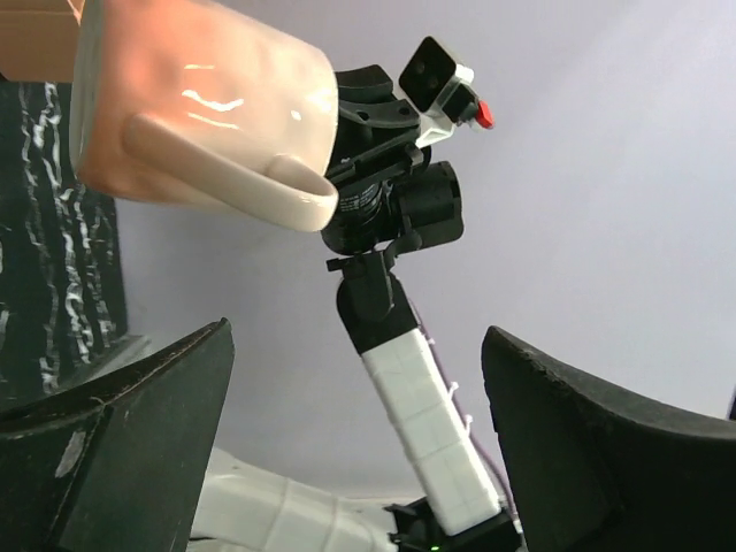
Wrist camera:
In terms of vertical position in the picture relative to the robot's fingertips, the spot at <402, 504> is further down.
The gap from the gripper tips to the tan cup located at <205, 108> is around 10 centimetres.
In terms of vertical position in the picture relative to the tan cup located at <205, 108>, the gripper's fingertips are further down.
